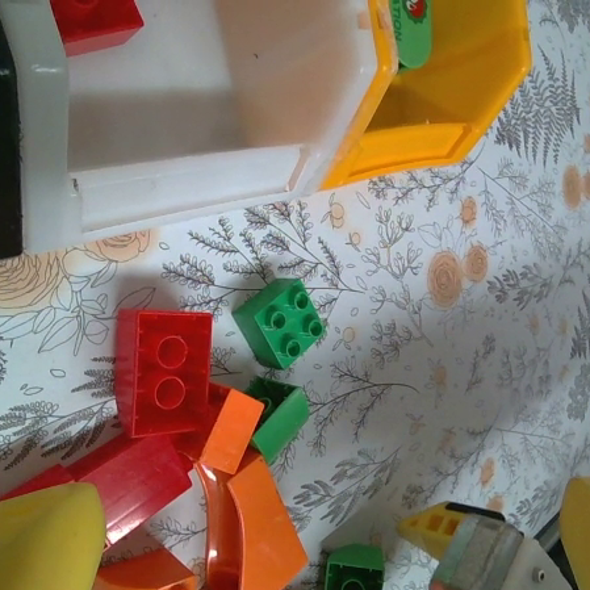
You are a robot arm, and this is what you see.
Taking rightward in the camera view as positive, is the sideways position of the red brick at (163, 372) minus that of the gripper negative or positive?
Negative
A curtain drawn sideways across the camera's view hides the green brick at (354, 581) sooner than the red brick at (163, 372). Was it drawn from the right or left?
Right
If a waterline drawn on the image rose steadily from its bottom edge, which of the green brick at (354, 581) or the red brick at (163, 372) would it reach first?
The green brick
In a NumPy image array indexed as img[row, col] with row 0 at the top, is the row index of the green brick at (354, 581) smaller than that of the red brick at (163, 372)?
No
